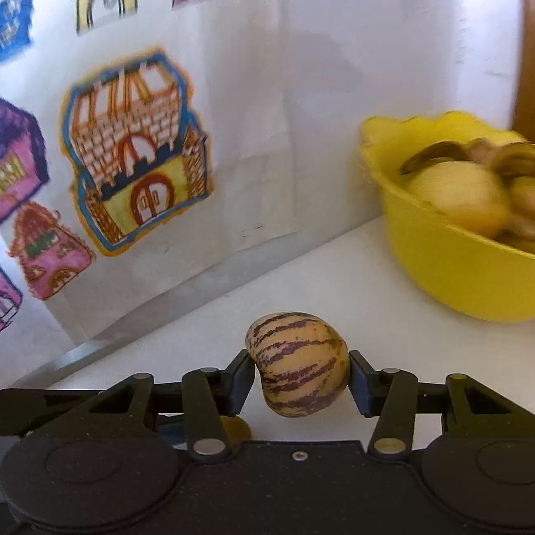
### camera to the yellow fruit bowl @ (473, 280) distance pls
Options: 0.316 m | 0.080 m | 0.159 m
0.159 m

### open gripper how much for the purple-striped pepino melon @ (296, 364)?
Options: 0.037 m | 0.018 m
0.037 m

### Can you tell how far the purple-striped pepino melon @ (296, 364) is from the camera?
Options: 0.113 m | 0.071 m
0.113 m

